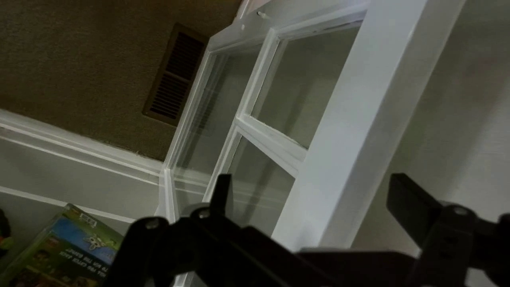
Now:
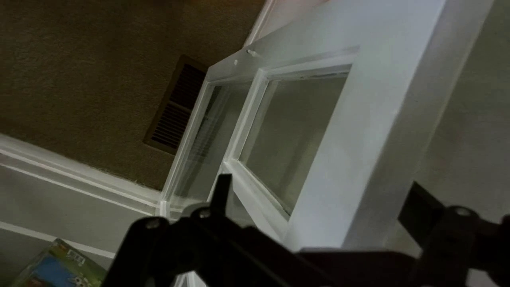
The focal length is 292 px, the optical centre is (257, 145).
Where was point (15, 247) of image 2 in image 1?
[29, 212]
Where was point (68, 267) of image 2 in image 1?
[82, 228]
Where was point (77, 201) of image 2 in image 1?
[82, 172]
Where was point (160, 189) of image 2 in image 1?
[162, 160]
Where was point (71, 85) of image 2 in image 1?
[66, 57]
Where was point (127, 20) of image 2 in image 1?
out of view
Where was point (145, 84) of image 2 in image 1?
[141, 55]
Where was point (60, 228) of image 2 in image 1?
[68, 198]
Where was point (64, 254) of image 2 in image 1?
[77, 217]
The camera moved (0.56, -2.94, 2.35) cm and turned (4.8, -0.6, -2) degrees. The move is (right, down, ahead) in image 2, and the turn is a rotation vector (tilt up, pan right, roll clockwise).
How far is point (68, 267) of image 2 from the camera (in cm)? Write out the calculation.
Same point in image 1: (82, 228)
Lens distortion: small
Without the rotation = (82, 228) rotated by (-4.8, 0.6, 2) degrees = (78, 248)
Parallax in y = 248 - 267 = -19 px
Pixels from centre = 248 - 145 = 103 px
Depth = (focal length * move down - pixels from centre * move ahead) / parallax = (292 * (-2.94) - 103 * 2.35) / (-19) = (-858.48 - 242.05) / (-19) = -1100.53 / (-19) = 57.9 cm
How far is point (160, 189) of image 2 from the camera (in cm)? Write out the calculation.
Same point in image 1: (162, 160)
Lens distortion: small
Without the rotation = (162, 160) rotated by (-4.8, 0.6, 2) degrees = (164, 181)
Parallax in y = 181 - 189 = -8 px, too small to triangulate
Estimated depth ~ 110.0 cm
